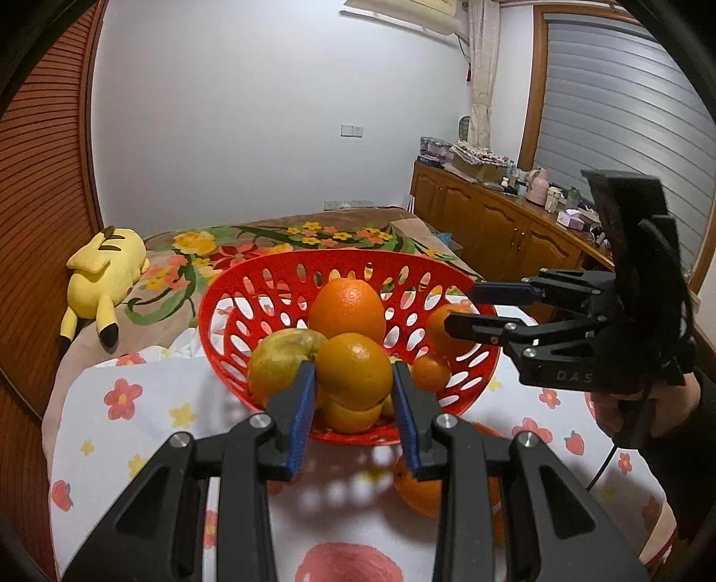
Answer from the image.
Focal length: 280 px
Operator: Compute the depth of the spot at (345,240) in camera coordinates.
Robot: 47 in.
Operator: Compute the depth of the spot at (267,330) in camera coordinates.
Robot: 11 in.
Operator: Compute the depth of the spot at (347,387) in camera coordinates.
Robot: 4 in.
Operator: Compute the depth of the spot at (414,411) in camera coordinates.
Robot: 3 in.
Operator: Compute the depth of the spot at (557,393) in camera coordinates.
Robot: 11 in.
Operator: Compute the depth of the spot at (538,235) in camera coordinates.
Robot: 48 in.
